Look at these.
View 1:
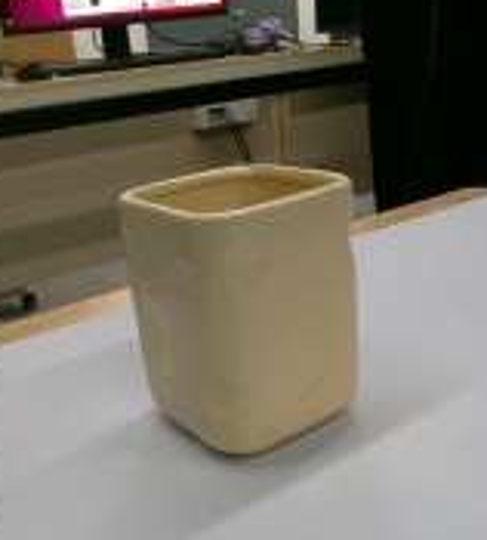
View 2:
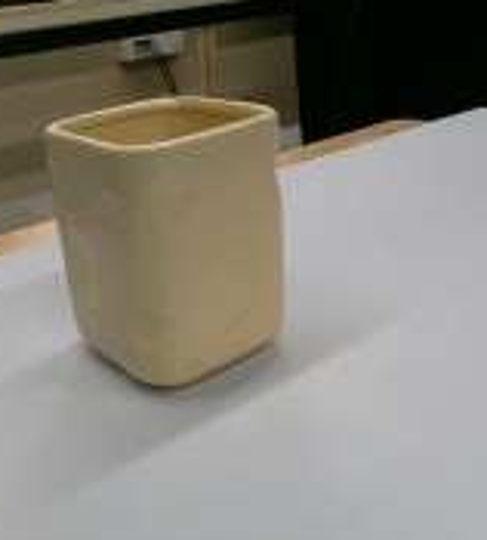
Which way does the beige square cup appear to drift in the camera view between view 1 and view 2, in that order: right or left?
left

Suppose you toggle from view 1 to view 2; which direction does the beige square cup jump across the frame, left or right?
left

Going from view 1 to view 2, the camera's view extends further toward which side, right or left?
right

